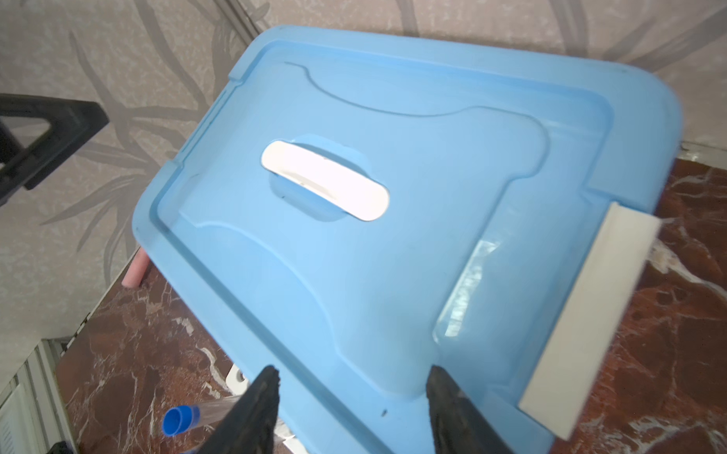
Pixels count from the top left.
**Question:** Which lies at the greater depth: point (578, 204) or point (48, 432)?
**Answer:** point (48, 432)

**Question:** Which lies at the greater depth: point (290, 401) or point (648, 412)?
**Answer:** point (648, 412)

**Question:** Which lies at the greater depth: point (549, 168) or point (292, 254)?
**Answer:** point (292, 254)

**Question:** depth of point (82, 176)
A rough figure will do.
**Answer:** 452 millimetres

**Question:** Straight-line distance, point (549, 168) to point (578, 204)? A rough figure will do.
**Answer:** 22 millimetres

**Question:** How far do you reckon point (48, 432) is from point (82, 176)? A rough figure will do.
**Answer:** 409 millimetres

